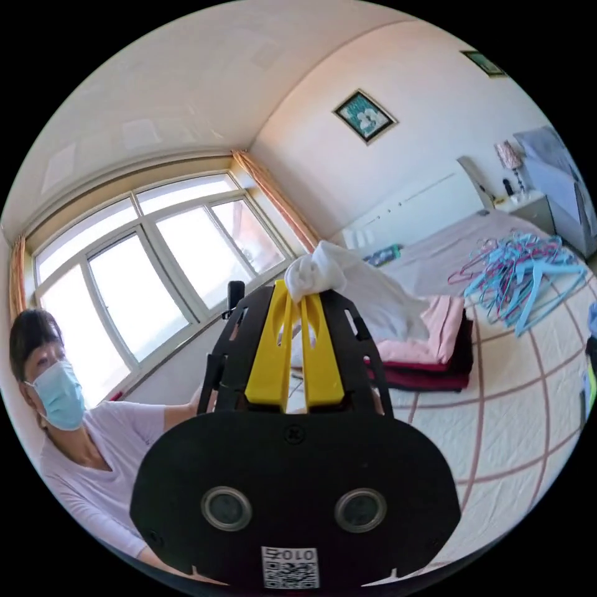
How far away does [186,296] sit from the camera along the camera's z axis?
1.280m

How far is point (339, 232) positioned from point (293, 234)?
57.0 centimetres

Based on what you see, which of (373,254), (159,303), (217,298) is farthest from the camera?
(373,254)

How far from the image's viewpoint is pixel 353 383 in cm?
6.4

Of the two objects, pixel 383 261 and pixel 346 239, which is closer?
pixel 383 261

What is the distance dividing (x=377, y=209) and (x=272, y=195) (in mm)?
1184

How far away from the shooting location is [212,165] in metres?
1.621

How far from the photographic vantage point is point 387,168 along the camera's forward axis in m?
1.282

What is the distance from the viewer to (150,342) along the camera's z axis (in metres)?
1.052

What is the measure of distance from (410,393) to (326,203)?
206.6 cm

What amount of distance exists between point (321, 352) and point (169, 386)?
1.371 metres

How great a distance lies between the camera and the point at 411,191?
128.6 centimetres

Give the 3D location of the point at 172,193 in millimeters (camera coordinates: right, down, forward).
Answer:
(-1433, -1275, 1420)

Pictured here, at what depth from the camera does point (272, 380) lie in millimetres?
65

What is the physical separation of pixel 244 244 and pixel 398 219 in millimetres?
1723

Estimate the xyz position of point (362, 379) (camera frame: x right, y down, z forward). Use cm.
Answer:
(2.6, 3.0, 6.5)

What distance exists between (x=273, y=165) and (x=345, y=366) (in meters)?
2.566

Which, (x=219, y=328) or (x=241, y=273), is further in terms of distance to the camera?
(x=241, y=273)

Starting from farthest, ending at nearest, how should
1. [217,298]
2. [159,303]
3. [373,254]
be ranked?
[373,254], [217,298], [159,303]

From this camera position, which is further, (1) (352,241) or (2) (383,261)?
(1) (352,241)

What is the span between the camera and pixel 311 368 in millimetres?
70

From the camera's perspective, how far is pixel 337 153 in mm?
1410

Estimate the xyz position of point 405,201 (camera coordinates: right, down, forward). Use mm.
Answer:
(1075, -1061, 1381)
